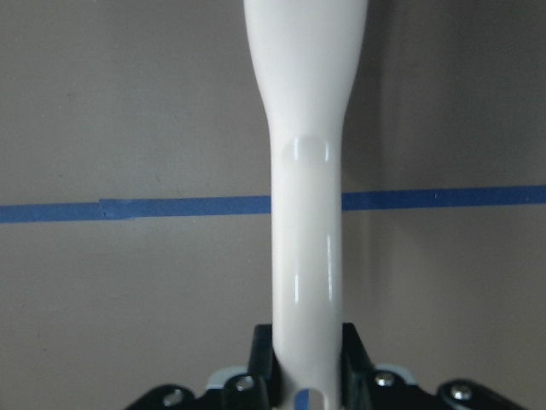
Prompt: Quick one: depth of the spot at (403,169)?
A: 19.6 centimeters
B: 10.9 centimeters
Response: A: 19.6 centimeters

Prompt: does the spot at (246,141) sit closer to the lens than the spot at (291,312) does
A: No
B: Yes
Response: A: No

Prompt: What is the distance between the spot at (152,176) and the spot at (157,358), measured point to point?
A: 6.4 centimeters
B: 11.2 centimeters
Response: B: 11.2 centimeters

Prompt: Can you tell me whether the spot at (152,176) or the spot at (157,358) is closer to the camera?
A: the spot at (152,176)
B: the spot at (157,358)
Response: A: the spot at (152,176)

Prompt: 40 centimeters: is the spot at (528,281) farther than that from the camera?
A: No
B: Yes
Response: A: No

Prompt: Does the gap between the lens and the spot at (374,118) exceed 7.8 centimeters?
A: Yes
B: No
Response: A: Yes

